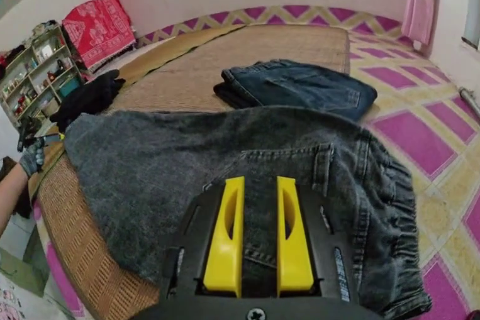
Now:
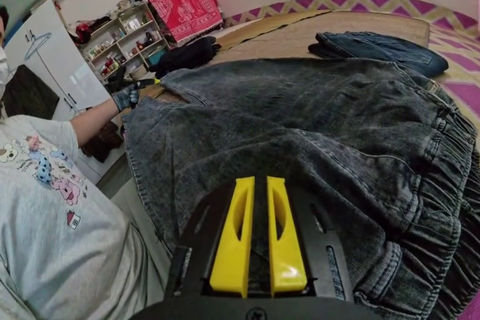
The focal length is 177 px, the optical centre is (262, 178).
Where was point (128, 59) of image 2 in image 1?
[39, 93]
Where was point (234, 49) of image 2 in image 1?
[137, 86]
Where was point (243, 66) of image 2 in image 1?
[141, 123]
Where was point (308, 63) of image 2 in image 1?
[211, 122]
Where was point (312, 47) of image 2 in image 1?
[218, 88]
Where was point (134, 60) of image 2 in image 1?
[46, 94]
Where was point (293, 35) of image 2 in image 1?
[202, 63]
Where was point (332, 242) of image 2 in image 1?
on the gripper
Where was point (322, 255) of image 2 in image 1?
on the gripper
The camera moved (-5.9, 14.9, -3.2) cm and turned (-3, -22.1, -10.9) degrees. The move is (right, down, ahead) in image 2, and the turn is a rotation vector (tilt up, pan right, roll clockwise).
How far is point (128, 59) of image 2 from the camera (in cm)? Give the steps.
Match in image 1: (39, 93)
Lens distortion: too large to triangulate
Depth by eye ~ 184.3 cm
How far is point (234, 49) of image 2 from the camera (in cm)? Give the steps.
Match in image 1: (137, 86)
Lens distortion: too large to triangulate
Depth by eye ~ 78.3 cm
